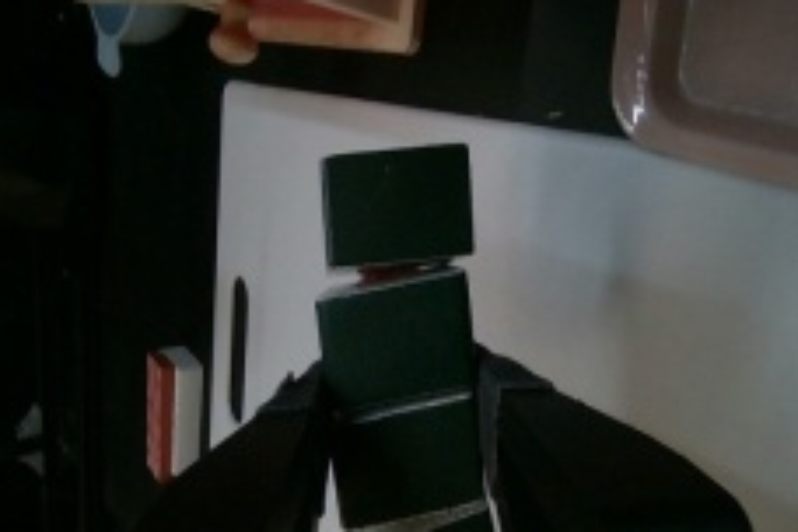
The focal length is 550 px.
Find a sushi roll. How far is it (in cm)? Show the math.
Pixel: (397, 215)
Edge pixels: (323, 212), (469, 200)
Span in the image = √((469 − 323)² + (212 − 200)²) = 146 px
Actual span ≈ 3.5 cm
Depth = focal length × actual span ÷ span in the image = 550 × 3.5 ÷ 146 = 13.2 cm
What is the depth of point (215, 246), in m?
0.39
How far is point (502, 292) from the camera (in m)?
0.23
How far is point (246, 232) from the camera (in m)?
0.36
